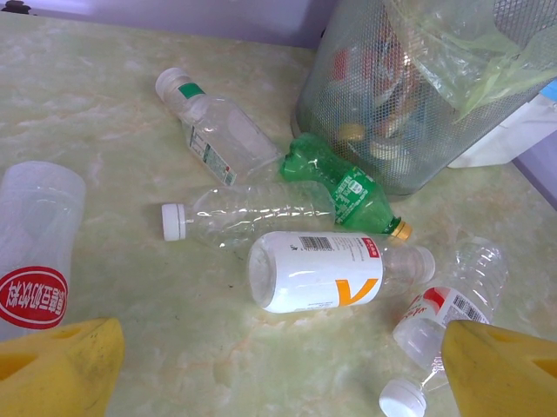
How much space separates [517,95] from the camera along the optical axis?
0.29m

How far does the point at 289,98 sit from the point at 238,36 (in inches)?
6.48

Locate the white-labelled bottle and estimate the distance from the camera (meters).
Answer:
(326, 271), 0.267 meters

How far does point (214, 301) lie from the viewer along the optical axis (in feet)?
0.95

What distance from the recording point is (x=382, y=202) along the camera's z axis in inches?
14.24

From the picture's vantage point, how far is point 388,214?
367mm

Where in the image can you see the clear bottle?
[36,252]

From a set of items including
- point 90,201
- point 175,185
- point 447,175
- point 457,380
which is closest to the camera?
point 457,380

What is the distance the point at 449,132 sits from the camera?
1.100 ft

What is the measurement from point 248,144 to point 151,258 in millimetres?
141

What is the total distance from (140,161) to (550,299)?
54.3 cm

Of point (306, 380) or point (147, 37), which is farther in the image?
point (147, 37)

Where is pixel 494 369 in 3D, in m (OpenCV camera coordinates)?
(0.045, 0.034, 0.071)

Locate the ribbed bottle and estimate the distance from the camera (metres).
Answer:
(452, 303), 0.303 metres

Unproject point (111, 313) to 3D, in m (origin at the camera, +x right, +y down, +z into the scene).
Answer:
(-0.125, 0.079, 0.254)

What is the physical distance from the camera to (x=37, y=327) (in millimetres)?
197

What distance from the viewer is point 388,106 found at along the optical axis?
33.1cm

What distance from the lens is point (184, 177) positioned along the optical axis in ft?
1.15

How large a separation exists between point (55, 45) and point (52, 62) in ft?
0.11

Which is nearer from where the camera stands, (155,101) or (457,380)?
(457,380)
